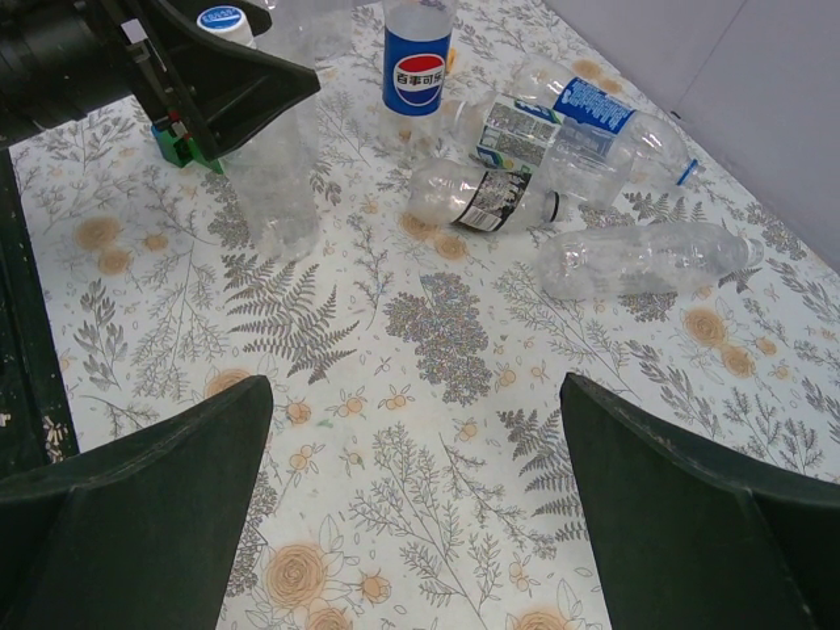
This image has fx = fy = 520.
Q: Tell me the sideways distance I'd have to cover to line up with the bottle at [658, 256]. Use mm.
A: The left/right gap between the gripper fingers and the bottle at [658, 256] measures 214 mm to the right.
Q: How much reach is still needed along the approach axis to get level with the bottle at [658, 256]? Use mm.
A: Projected onto the approach axis, the distance from the fingertips to the bottle at [658, 256] comes to 261 mm.
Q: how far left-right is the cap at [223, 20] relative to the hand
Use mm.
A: Centering the tool tip on the cap at [223, 20] calls for a sideways translation of 117 mm to the left.
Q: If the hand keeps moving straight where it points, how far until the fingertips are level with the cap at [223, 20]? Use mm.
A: For the fingertips to be even with the cap at [223, 20], the arm must advance 252 mm.
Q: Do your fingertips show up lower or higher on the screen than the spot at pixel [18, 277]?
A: In the photo, the fingertips appear lower than the spot at pixel [18, 277].
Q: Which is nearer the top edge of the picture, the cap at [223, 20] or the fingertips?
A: The cap at [223, 20] is nearer the top of the picture than the fingertips.
